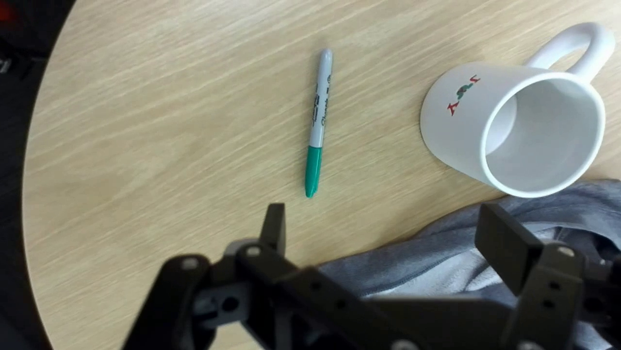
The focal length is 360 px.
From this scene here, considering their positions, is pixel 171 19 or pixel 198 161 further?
pixel 198 161

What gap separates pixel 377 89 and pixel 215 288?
0.262m

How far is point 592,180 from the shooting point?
1.184 feet

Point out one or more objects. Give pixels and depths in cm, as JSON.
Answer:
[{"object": "green pen", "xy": [318, 122], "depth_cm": 31.9}]

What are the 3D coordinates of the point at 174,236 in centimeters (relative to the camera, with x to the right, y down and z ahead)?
(-14.0, 6.0, 35.7)

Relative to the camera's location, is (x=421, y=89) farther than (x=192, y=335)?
Yes

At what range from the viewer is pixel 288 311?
9.3cm

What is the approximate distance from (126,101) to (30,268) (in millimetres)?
202

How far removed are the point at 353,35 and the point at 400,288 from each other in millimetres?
270

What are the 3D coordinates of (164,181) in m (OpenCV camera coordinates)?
(-0.141, 0.005, 0.336)

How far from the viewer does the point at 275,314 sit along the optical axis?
9.8 centimetres

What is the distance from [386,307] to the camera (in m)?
0.091

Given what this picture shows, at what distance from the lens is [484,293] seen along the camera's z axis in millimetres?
388

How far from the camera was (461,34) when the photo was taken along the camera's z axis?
1.047ft

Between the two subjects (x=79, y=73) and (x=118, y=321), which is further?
(x=118, y=321)

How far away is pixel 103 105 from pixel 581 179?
482 mm

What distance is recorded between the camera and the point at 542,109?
30.3 cm

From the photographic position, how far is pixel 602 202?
35.0cm
